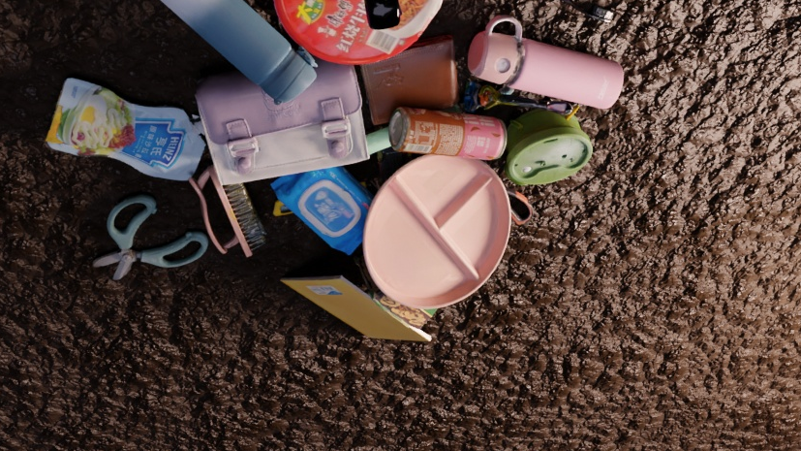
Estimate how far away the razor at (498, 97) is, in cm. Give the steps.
Edges: (464, 89), (573, 114)
Real span across the view ≈ 14.5 cm
Span in pixels = √((573 − 464)² + (114 − 89)²) = 112 px
Focal length ≈ 890 px
Distance from the camera = focal length × real span ÷ span in pixels = 890 × 14.5 ÷ 112 = 115.2 cm
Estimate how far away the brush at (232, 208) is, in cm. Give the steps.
Edges: (208, 166), (248, 257)
Real span across the view ≈ 13.5 cm
Span in pixels = √((248 − 208)² + (257 − 166)²) = 99 px
Distance from the camera = focal length × real span ÷ span in pixels = 890 × 13.5 ÷ 99 = 121.4 cm
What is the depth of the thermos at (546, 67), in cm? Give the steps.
Edges: (471, 41), (622, 86)
Real span across the view ≈ 20.2 cm
Span in pixels = √((622 − 471)² + (86 − 41)²) = 158 px
Distance from the camera = focal length × real span ÷ span in pixels = 890 × 20.2 ÷ 158 = 113.8 cm
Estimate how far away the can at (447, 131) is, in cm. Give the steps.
Edges: (388, 128), (507, 139)
Real span across the view ≈ 15.5 cm
Span in pixels = √((507 − 388)² + (139 − 128)²) = 120 px
Distance from the camera = focal length × real span ÷ span in pixels = 890 × 15.5 ÷ 120 = 115.0 cm
